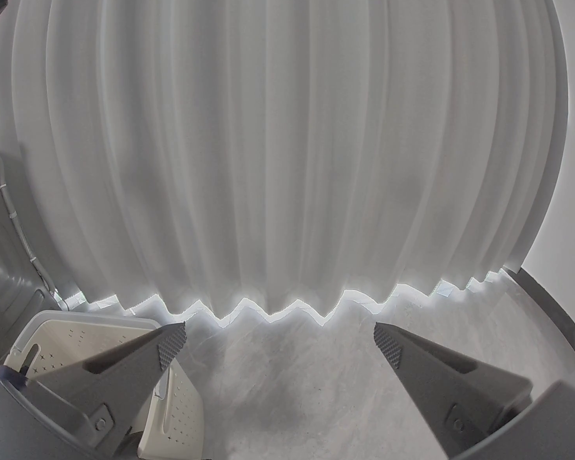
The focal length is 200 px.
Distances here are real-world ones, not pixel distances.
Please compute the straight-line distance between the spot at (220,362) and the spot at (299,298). 360 mm
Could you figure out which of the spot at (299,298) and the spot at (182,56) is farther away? the spot at (299,298)
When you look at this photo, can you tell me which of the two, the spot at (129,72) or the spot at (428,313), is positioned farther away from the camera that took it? the spot at (428,313)
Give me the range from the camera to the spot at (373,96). 394 mm
